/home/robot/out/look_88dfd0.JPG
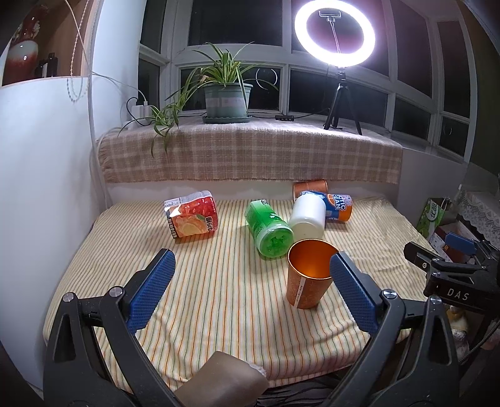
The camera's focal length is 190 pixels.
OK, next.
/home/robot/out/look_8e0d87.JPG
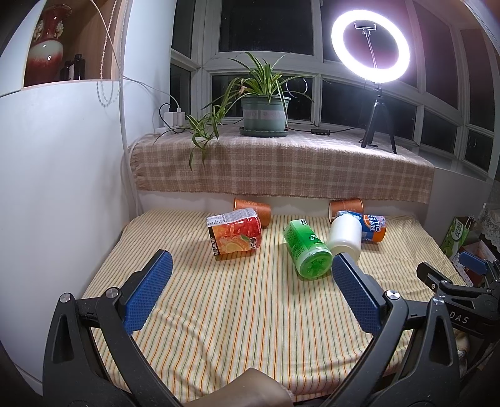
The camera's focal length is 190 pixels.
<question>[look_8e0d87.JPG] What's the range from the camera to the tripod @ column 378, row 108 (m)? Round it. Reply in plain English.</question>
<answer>That's 0.44 m.</answer>
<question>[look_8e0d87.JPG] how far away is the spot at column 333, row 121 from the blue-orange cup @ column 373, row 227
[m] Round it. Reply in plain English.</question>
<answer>It comes to 0.96 m.</answer>
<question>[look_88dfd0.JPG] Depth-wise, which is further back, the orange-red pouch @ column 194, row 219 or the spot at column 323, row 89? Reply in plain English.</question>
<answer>The spot at column 323, row 89.</answer>
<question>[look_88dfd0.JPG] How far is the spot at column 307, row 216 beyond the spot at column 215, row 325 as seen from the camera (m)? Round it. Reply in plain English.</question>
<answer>Roughly 0.13 m farther from the camera.</answer>
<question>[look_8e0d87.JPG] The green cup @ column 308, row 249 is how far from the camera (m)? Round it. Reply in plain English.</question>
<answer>It's 0.31 m away.</answer>
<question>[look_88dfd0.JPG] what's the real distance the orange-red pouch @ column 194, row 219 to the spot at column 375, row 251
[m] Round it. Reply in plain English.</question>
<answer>Roughly 0.38 m.</answer>
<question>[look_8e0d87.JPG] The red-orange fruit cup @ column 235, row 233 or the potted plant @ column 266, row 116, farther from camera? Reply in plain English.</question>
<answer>The potted plant is further away.</answer>
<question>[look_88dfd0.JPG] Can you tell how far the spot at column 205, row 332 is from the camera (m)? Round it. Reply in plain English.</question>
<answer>The depth is 0.21 m.</answer>
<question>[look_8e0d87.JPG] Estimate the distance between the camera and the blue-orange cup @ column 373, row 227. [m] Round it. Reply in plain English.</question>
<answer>The camera is 0.38 m from the blue-orange cup @ column 373, row 227.</answer>
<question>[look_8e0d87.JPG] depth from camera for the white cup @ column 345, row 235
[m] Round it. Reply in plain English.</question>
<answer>The depth is 0.33 m.</answer>
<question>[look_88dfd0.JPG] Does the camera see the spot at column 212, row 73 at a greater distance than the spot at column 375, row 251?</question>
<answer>yes</answer>
